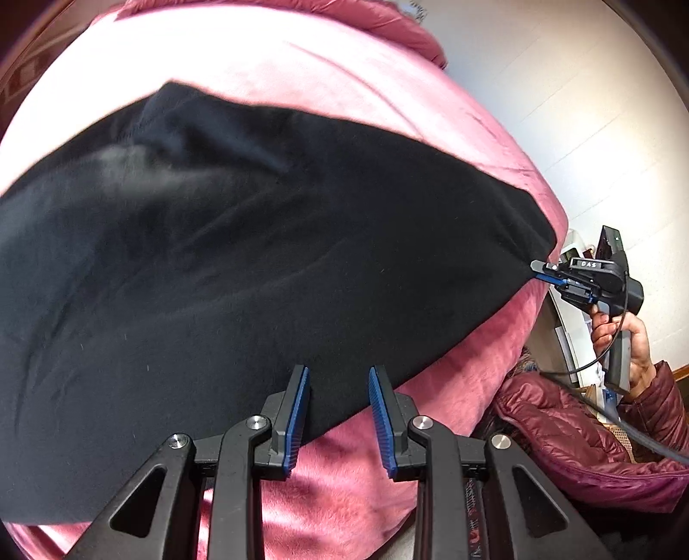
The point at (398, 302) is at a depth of 0.164m.
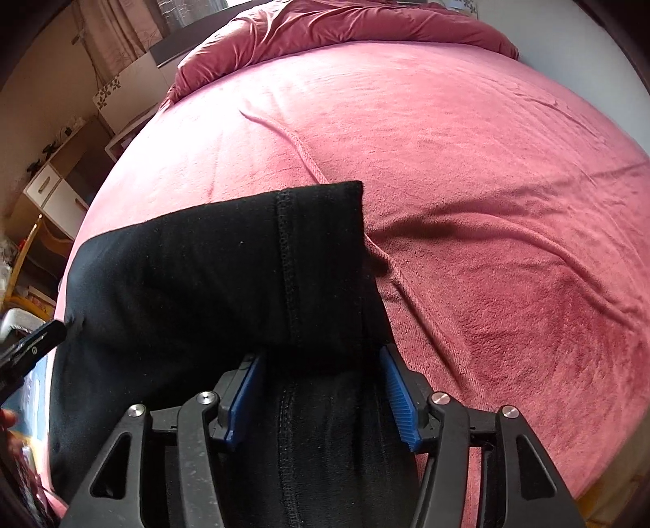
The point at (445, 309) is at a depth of 0.142m.
